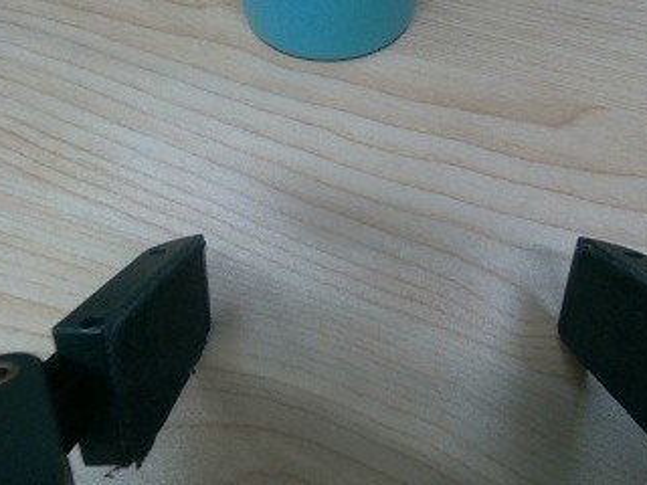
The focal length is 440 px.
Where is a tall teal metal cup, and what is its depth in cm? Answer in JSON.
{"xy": [316, 29], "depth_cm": 13.1}
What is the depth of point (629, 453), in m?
0.09
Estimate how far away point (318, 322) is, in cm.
10.3
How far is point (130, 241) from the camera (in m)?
0.11
